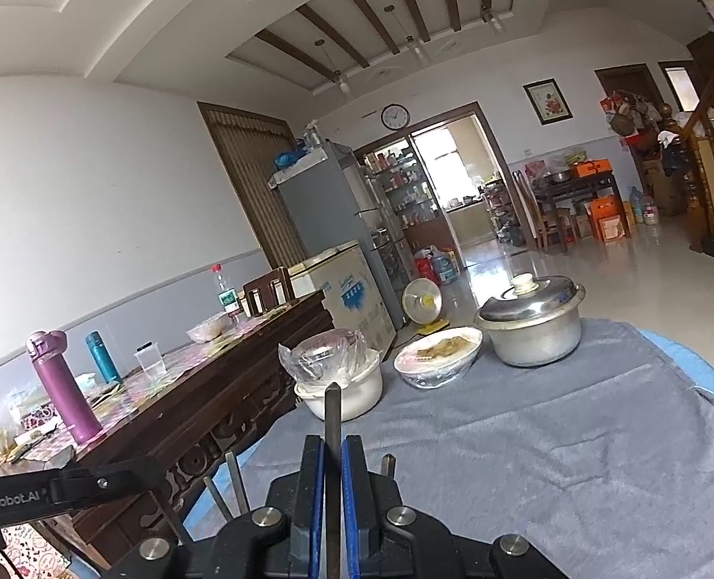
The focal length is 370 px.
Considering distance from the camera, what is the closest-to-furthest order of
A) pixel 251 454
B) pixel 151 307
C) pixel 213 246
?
pixel 251 454 → pixel 151 307 → pixel 213 246

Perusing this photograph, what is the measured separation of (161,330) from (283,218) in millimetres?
1832

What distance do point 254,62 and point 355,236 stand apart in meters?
1.906

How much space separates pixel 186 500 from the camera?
0.526 metres

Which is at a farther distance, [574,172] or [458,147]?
[458,147]

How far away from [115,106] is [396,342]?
2.769m

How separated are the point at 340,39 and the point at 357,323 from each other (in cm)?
271.4

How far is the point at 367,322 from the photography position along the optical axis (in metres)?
2.528

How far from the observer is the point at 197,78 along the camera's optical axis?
96.19 inches

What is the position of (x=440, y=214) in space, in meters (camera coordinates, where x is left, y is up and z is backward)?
(-1.108, 1.022, -4.704)

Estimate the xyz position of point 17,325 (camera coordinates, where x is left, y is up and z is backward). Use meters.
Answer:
(1.367, -0.073, -0.990)

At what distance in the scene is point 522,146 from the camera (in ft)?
13.379

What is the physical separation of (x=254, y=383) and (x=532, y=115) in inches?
185.71

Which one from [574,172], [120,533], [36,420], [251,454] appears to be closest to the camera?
[120,533]

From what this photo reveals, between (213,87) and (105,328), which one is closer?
(105,328)

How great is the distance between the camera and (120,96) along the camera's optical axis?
1.862m

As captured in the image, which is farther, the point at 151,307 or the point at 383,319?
the point at 383,319

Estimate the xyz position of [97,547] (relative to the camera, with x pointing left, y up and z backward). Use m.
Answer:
(0.396, -0.378, -0.339)

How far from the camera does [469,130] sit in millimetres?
4402

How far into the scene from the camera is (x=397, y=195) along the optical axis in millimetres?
4807

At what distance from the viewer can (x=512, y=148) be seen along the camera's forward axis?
413.3 cm

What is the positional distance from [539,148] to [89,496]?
499.9 cm

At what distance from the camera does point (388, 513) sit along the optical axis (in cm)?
7.4
